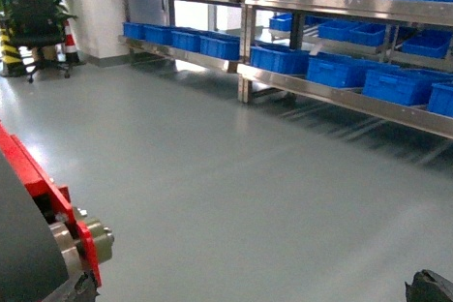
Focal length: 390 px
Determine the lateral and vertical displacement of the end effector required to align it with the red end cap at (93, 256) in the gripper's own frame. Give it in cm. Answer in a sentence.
The alignment correction needed for the red end cap at (93, 256) in the gripper's frame is 16.7 centimeters left and 24.3 centimeters down.

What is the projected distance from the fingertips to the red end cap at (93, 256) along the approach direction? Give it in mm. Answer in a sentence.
The fingertips would draw level with the red end cap at (93, 256) after a forward move of 303 millimeters.

